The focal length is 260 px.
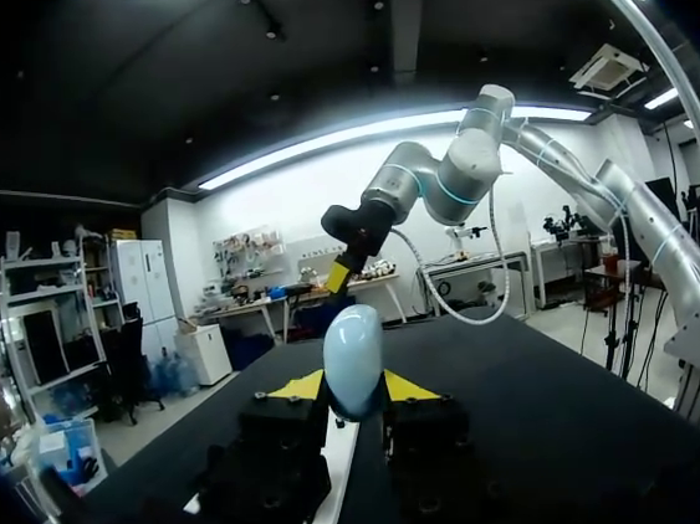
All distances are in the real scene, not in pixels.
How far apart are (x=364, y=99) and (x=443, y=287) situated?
2.46m

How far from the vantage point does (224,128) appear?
3090mm

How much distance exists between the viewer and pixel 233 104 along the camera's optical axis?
107.03 inches

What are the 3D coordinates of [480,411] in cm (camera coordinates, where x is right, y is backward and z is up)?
(16.1, -25.6, -18.4)

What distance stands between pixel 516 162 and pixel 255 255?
3.76 metres

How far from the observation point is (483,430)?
0.22 m

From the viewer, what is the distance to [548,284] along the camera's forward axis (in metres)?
2.72

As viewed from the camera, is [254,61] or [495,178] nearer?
[495,178]

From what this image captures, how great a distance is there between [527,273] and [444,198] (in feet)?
7.85

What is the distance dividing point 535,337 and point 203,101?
3.73m

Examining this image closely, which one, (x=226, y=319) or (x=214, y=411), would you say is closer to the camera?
(x=214, y=411)

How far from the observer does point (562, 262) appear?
2660 mm

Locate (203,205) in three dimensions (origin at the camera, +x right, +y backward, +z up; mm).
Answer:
(-2342, -3663, 924)

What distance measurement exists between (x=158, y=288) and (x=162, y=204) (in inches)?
50.29

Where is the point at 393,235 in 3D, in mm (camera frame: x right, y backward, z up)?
(516, -3091, 320)

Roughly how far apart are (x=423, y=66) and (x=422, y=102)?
0.53 metres

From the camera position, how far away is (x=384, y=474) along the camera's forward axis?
19.5 centimetres

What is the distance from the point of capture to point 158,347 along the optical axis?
250.6 cm

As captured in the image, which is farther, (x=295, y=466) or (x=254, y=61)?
(x=254, y=61)

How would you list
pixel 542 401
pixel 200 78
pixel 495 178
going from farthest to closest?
pixel 200 78 > pixel 495 178 > pixel 542 401

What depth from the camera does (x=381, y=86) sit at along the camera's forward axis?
277.2cm

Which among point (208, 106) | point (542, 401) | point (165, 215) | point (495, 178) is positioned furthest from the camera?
point (165, 215)

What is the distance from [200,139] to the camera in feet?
10.33
